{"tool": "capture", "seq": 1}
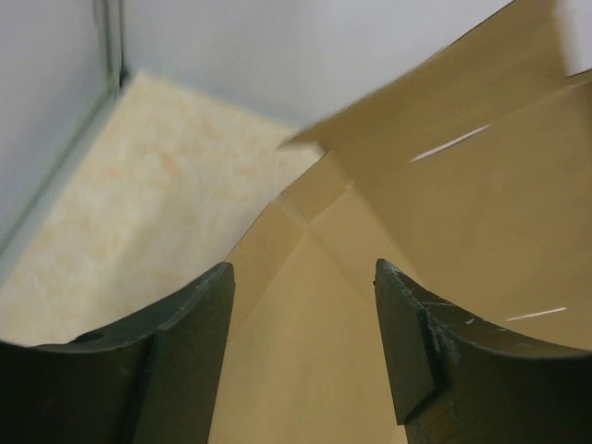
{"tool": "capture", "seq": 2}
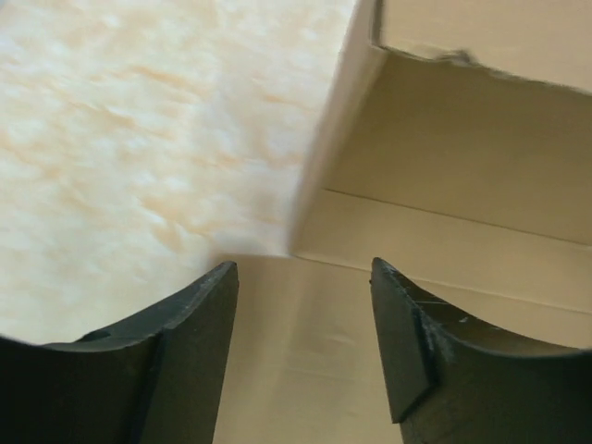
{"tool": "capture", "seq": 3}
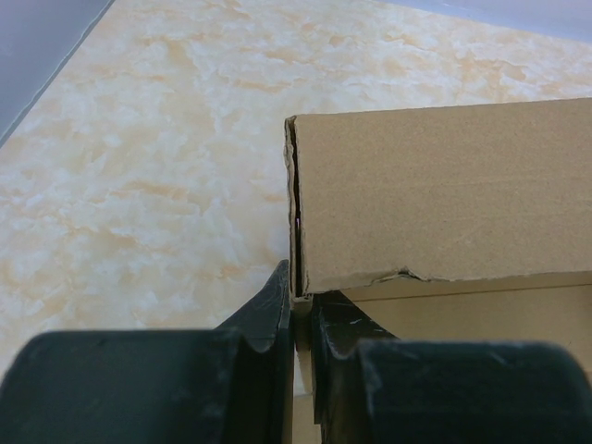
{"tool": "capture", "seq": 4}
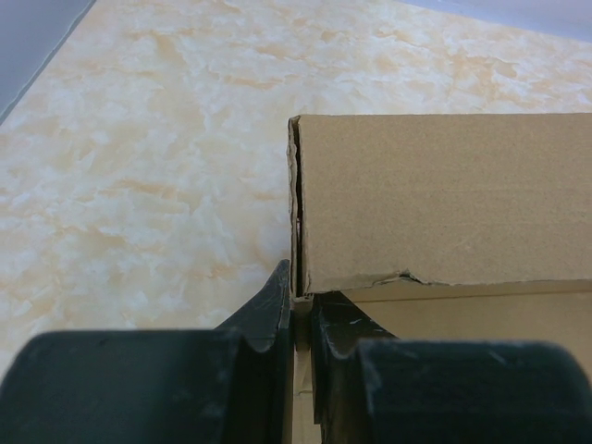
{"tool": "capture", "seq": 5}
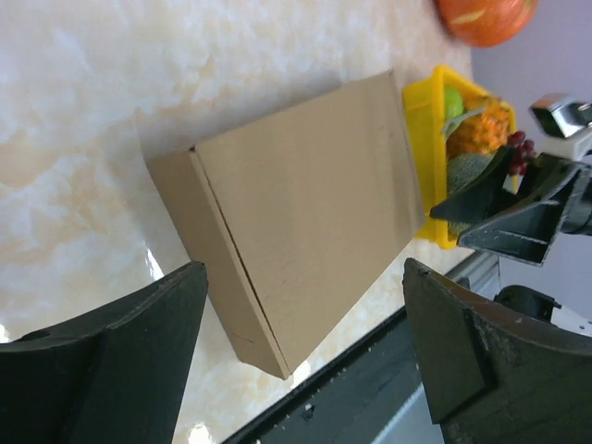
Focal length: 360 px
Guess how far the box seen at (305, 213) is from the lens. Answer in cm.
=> 28.2
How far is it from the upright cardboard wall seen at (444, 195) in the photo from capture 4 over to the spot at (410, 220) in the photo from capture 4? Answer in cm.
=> 1.3
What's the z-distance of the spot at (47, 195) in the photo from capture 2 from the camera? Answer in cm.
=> 25.3
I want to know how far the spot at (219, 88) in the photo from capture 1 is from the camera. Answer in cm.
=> 60.8
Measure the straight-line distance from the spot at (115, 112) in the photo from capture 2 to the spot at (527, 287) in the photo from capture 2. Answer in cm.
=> 35.5
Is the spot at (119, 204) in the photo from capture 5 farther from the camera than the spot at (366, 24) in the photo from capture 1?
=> No.
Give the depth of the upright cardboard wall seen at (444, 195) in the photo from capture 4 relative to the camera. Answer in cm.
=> 9.8
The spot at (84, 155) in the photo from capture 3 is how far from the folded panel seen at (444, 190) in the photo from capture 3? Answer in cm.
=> 31.9
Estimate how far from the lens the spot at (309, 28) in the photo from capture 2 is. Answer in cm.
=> 34.2
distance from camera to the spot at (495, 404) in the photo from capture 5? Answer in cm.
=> 7.6
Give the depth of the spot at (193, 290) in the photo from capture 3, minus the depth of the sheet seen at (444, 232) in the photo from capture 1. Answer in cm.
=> -8.6
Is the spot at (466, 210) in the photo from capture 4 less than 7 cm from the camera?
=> No.
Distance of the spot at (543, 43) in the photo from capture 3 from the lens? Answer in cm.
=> 42.8
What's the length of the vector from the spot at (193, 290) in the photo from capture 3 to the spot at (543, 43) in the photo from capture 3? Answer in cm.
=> 48.3
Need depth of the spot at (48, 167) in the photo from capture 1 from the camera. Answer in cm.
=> 44.1
